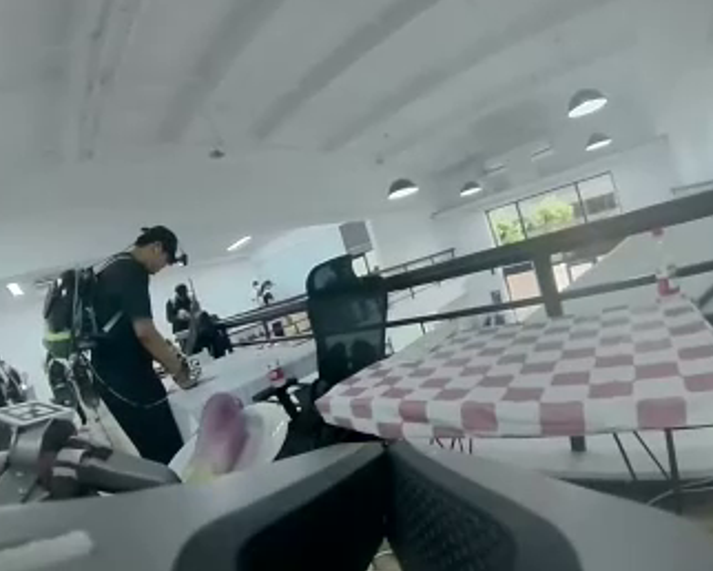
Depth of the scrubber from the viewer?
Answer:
I don't see a scrubber.
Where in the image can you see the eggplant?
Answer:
<218, 430>
